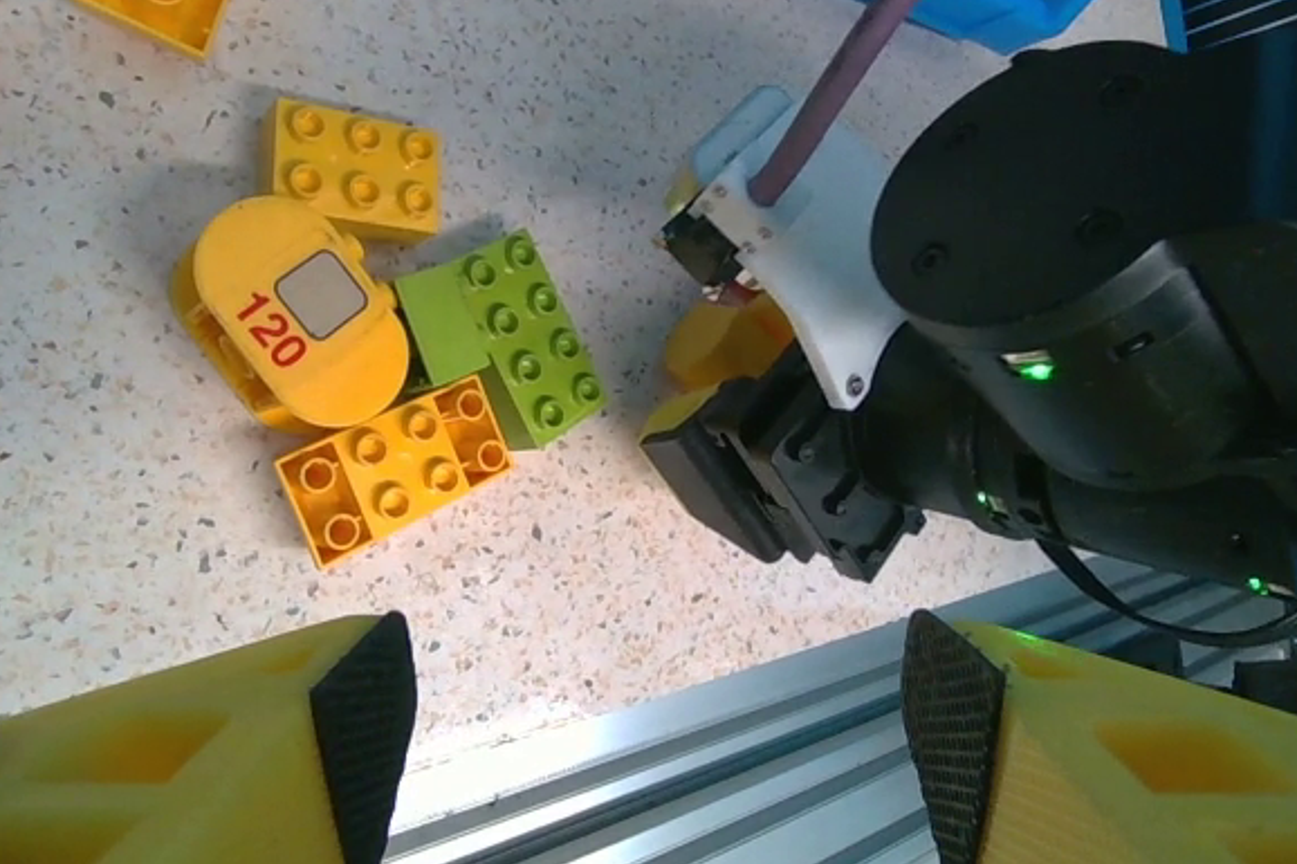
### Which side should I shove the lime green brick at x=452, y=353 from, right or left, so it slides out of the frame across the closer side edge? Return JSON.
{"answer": "right"}

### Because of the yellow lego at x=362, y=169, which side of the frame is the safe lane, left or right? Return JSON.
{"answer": "right"}

